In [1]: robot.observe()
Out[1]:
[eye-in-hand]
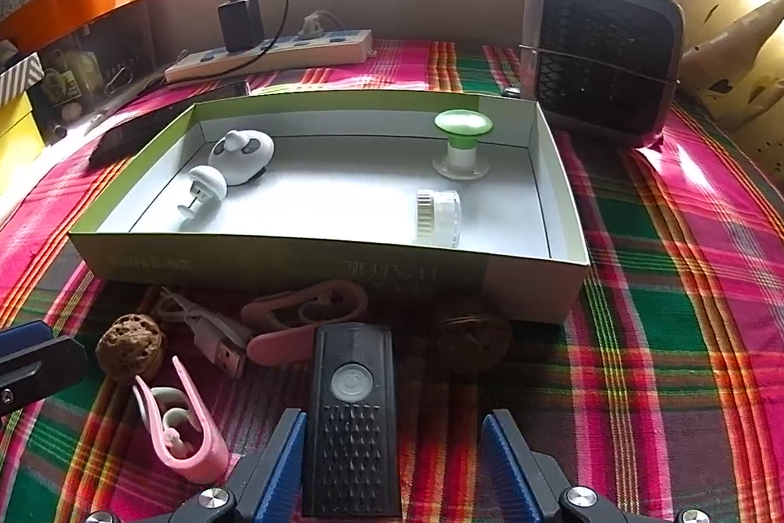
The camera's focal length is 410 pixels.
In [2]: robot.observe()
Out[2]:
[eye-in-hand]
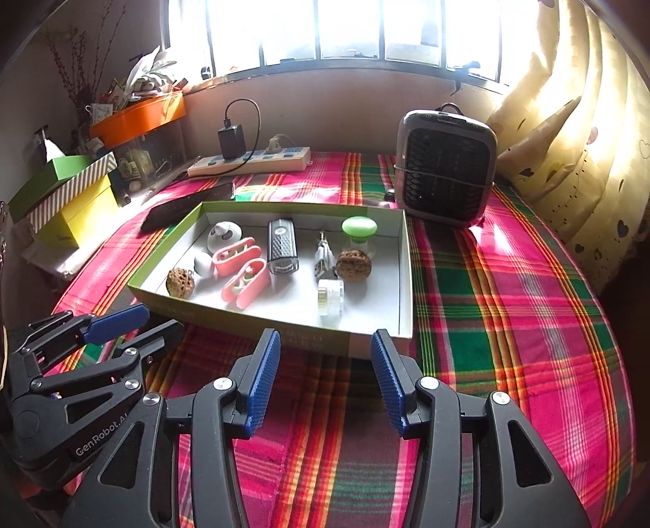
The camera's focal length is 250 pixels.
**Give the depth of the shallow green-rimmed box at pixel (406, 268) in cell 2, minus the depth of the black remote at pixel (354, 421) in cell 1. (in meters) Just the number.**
0.073

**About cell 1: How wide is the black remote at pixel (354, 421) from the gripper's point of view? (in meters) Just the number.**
0.025

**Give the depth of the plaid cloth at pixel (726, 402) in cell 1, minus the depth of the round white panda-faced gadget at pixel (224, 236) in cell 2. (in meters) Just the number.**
-0.117

